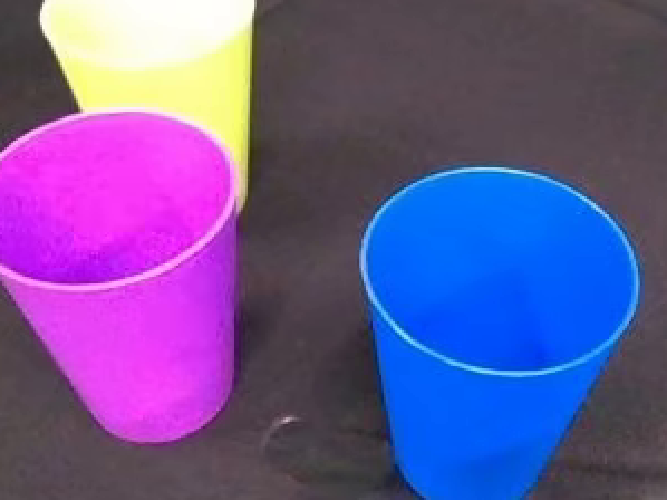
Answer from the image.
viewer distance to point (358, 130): 35.9 cm
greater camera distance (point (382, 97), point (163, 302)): Point (382, 97)
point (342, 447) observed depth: 26.0 cm
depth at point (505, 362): 26.3 cm
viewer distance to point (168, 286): 20.3 cm
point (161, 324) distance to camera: 21.3 cm
